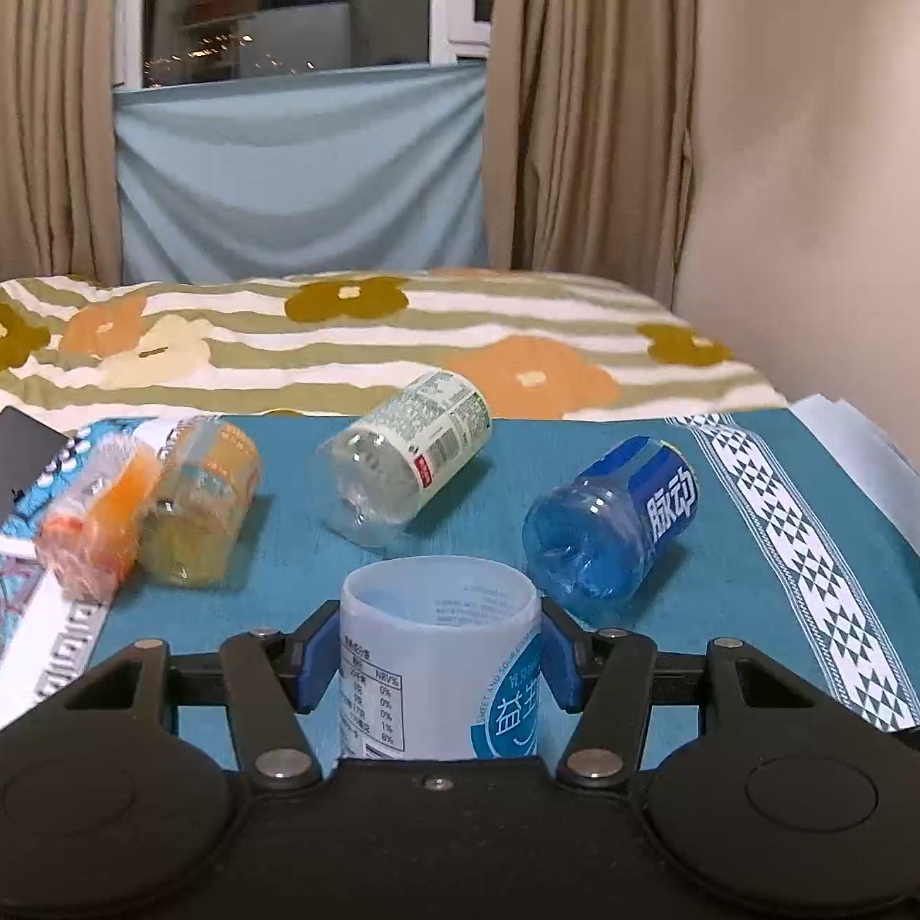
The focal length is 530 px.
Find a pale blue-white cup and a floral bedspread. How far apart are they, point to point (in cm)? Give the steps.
Pale blue-white cup: pixel (440, 652), depth ≈ 11.2 cm
Floral bedspread: pixel (309, 333), depth ≈ 93.6 cm
Difference across the image ≈ 40.8 cm
Depth difference = 93.6 - 11.2 = 82.4 cm
Straight-line distance = √(difference across the image² + depth difference²) = √(40.8² + 82.4²) = 91.9 cm
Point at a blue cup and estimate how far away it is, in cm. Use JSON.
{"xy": [613, 524], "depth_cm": 22.1}
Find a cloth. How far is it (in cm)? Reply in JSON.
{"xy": [734, 567], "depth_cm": 28.1}
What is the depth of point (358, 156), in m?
1.270
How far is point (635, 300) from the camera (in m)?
1.166
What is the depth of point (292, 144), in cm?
122.0
